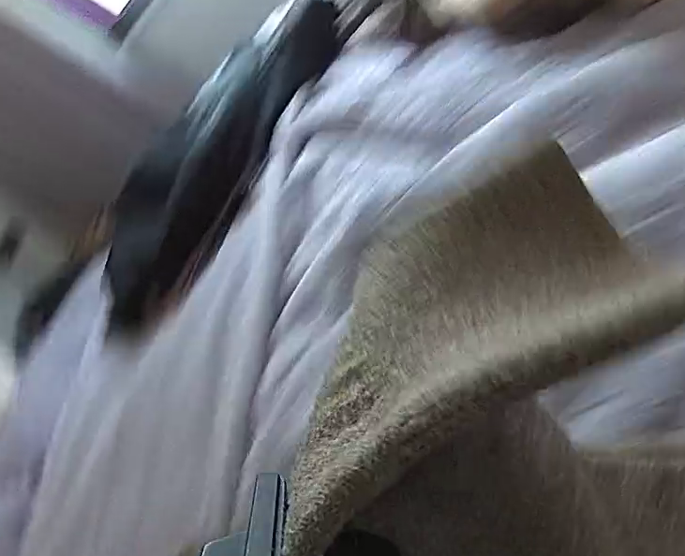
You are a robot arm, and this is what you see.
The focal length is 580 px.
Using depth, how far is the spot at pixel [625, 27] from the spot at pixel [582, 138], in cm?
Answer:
11.8 centimeters
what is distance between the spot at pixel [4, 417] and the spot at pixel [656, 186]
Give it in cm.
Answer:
151.1 centimeters
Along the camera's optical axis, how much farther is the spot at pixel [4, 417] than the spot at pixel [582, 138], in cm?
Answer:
92.9 centimeters
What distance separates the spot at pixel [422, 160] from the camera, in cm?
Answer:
48.1 centimeters
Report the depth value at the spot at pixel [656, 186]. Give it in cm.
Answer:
30.2 centimeters
